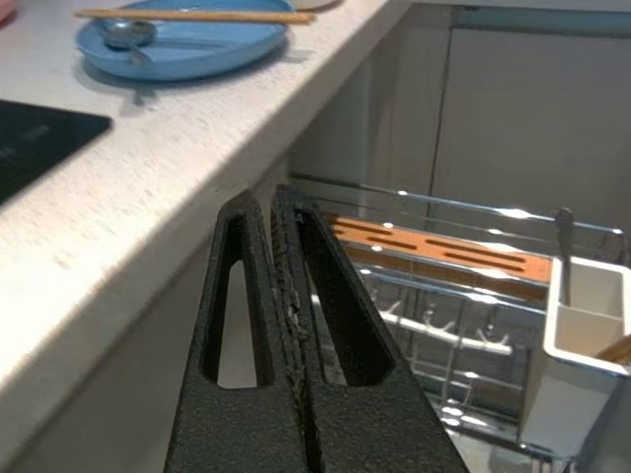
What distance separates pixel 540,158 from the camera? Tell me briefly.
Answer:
Somewhere near 84.0 cm.
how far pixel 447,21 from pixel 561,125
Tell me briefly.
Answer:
My estimate is 19.5 cm.
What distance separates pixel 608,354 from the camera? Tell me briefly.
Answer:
Looks like 61.3 cm.
